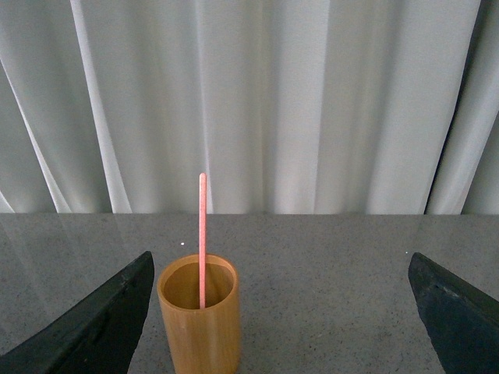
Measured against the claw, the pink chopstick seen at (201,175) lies left.
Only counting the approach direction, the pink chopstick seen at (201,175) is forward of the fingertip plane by 224 millimetres.
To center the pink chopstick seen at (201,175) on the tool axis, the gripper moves 61 millimetres to the left and 85 millimetres down.
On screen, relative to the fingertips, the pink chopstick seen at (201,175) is higher.
